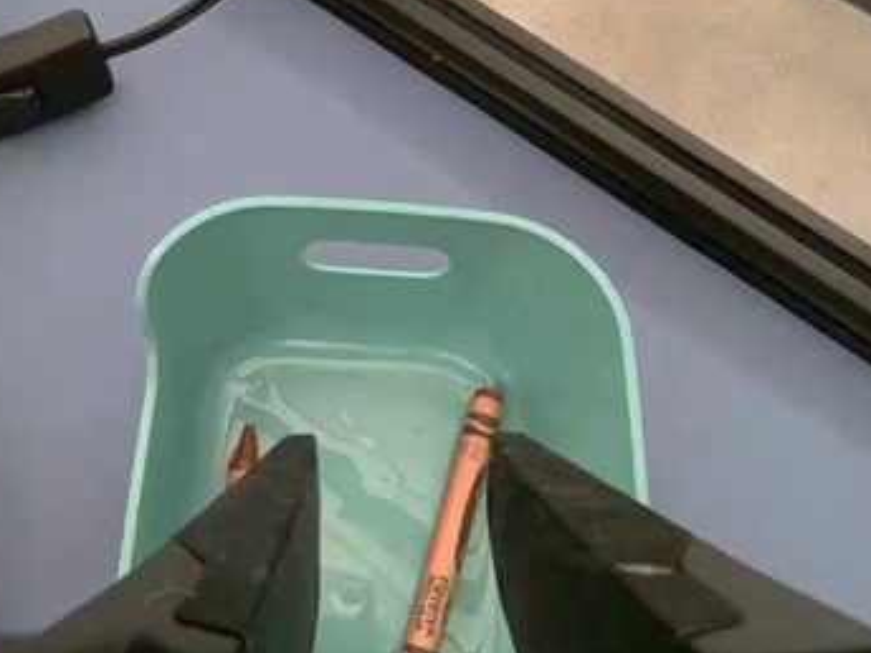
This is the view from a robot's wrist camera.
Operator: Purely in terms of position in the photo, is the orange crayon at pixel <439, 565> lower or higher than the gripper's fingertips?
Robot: Lower.
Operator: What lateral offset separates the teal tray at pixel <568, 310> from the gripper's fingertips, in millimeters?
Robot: 43 millimeters to the right.
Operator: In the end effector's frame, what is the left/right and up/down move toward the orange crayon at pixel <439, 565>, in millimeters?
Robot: 16 millimeters to the right / 66 millimeters down.
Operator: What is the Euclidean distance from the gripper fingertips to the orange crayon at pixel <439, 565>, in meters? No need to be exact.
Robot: Approximately 0.10 meters.
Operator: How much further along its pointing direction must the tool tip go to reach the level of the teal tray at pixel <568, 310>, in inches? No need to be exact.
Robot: Approximately 3 inches.
